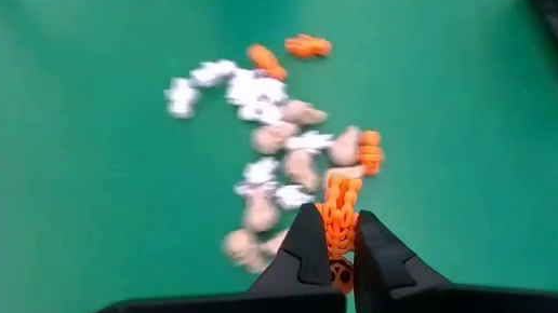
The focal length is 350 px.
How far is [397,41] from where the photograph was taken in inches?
12.23

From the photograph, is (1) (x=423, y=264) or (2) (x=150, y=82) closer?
(1) (x=423, y=264)

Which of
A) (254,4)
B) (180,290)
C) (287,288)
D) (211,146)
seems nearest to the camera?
(287,288)

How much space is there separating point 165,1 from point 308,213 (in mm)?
323

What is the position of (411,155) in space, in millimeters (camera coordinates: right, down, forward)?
(100, 0, 258)

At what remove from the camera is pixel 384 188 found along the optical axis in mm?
250

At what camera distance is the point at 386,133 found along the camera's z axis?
0.270 meters

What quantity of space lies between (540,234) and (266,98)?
222 mm

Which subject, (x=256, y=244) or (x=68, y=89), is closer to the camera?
(x=256, y=244)

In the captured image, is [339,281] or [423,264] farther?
[339,281]

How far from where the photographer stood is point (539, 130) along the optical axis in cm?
25.8

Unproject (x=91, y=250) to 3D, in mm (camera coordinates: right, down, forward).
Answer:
(-130, 66, 250)

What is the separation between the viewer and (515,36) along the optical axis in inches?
11.92

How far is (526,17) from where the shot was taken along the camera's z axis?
1.021ft

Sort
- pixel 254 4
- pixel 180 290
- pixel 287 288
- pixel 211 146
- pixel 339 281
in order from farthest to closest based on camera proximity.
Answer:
pixel 254 4, pixel 211 146, pixel 180 290, pixel 339 281, pixel 287 288

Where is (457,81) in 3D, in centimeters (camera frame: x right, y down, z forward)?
(15.1, -6.3, 28.6)

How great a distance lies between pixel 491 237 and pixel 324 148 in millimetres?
132

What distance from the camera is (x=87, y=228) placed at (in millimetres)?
258

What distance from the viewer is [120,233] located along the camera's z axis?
0.253m

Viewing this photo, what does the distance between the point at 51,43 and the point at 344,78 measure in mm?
269

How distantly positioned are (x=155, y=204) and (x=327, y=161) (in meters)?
0.131

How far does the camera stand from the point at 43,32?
0.343m

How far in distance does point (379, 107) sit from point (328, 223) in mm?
205
